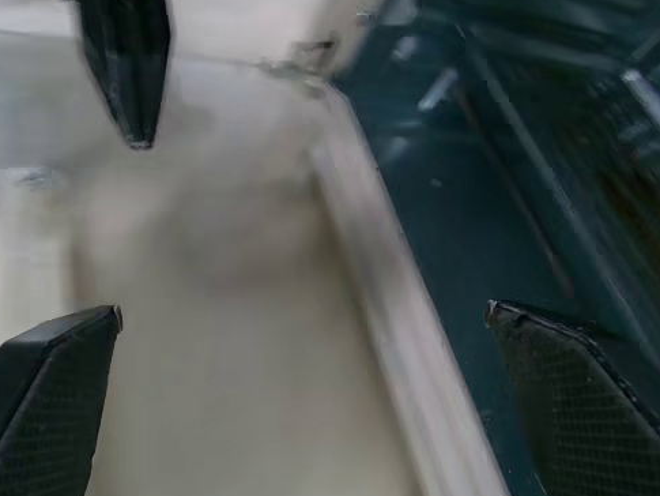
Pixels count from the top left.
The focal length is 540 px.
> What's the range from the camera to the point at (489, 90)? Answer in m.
Seen from the camera, the point at (489, 90) lies at a depth of 0.291 m.
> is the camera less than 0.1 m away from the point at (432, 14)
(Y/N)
N.
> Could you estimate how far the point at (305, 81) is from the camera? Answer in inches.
The camera is separated from the point at (305, 81) by 10.7 in.
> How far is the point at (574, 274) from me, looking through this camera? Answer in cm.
The camera is separated from the point at (574, 274) by 25.6 cm.
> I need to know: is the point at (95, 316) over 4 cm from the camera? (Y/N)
Y.
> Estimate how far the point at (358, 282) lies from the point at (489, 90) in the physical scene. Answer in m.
The vector from the point at (489, 90) to the point at (358, 282) has a length of 0.138 m.
